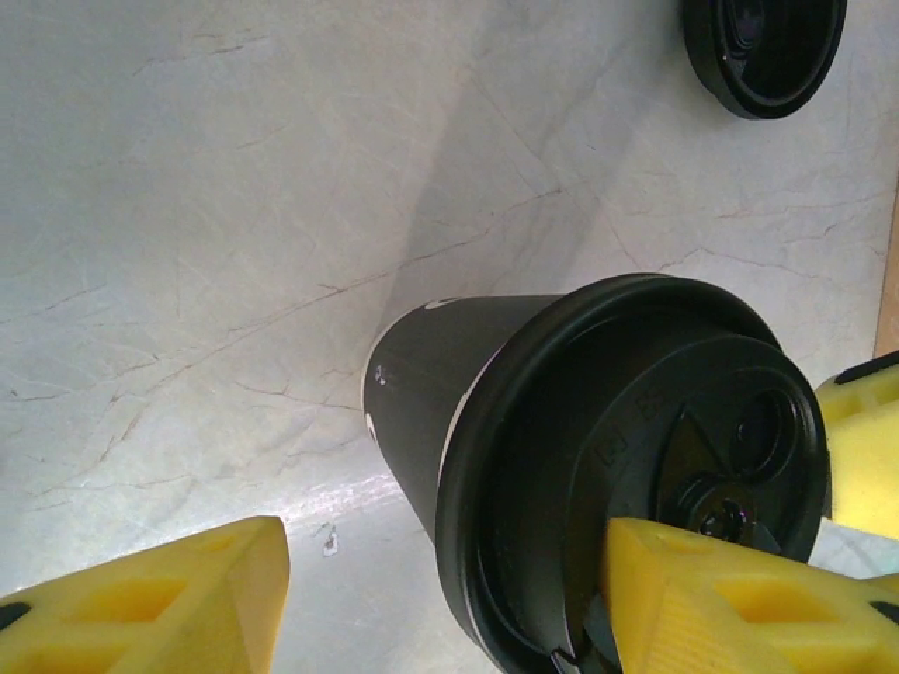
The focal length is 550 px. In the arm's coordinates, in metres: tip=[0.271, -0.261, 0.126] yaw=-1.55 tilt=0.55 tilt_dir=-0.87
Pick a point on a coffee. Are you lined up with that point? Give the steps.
Coffee: at (562, 421)
Going straight down, the gripper lands at: (425, 526)
Offset right in the picture ≈ 0.019 m
Offset up in the picture ≈ 0.020 m
Picture right, in the arm's axes = (cos(yaw), sin(yaw)) = (cos(-1.55), sin(-1.55)) = (0.021, -1.000)
Picture up, in the arm's axes = (-sin(yaw), cos(yaw)) = (1.000, 0.021)
Move = offset right · picture right + offset up · picture up = 0.019 · (0.021, -1.000) + 0.020 · (1.000, 0.021) = (0.020, -0.019) m
Target = tip + move = (0.271, -0.261) + (0.020, -0.019) = (0.291, -0.280) m
Length of the move = √(0.020² + (-0.019)²) = 0.028 m
Lined up (within 0.02 m)? 0.028 ≥ 0.02, so no
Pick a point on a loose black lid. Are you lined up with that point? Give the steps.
Loose black lid: at (766, 49)
Going straight down, the gripper lands at: (425, 526)
Offset right in the picture ≈ 0.202 m
Offset up in the picture ≈ 0.143 m
Picture right, in the arm's axes = (cos(yaw), sin(yaw)) = (cos(-1.55), sin(-1.55)) = (0.021, -1.000)
Picture up, in the arm's axes = (-sin(yaw), cos(yaw)) = (1.000, 0.021)
Move = offset right · picture right + offset up · picture up = 0.202 · (0.021, -1.000) + 0.143 · (1.000, 0.021) = (0.147, -0.199) m
Target = tip + move = (0.271, -0.261) + (0.147, -0.199) = (0.418, -0.460) m
Length of the move = √(0.147² + (-0.199)²) = 0.247 m
Lined up (within 0.02 m)? 0.247 ≥ 0.02, so no
